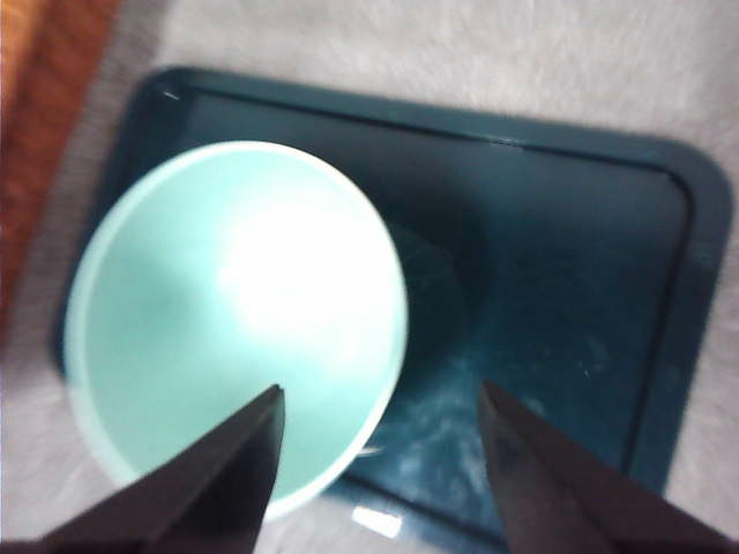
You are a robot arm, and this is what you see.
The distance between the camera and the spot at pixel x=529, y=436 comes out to 3.7in.
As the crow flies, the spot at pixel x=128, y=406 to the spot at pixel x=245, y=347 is 2.0in.
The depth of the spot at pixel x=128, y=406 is 7.4in.
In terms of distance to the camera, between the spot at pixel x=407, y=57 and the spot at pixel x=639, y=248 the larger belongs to the spot at pixel x=407, y=57.
